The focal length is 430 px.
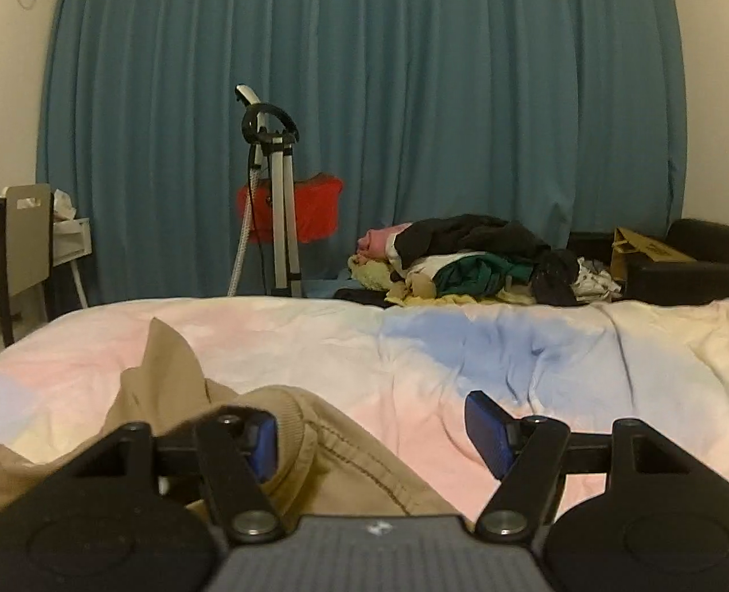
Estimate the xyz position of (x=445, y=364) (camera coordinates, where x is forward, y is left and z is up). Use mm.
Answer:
(494, -95, -81)

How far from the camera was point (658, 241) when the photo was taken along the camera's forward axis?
1521mm

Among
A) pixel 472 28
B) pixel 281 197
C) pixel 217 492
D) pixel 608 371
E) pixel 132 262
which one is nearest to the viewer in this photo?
pixel 217 492

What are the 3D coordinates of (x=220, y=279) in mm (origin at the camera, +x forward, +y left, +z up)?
(1736, 609, 71)

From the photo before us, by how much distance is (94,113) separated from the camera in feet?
5.078

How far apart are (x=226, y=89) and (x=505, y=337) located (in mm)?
1530

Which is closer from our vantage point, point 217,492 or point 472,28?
point 217,492

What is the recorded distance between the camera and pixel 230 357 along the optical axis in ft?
1.682

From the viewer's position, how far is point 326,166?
1.609 meters

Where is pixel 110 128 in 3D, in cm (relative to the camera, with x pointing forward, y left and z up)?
(157.4, 115.4, 75.6)

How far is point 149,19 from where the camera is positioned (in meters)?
1.439

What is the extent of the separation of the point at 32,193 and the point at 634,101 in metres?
2.392

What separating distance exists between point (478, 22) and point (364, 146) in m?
0.708

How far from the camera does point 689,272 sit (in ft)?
3.104

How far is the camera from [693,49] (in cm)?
126.4

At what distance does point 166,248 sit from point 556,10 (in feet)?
6.434

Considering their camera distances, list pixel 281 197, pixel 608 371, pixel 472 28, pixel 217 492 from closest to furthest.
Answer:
pixel 217 492
pixel 608 371
pixel 281 197
pixel 472 28

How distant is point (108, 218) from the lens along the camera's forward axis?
167.6cm

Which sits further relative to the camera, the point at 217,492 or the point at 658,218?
the point at 658,218

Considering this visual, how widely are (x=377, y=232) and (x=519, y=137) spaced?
69.6 cm

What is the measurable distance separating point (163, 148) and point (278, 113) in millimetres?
699

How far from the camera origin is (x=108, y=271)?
1734 mm

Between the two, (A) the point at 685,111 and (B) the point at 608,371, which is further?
(A) the point at 685,111
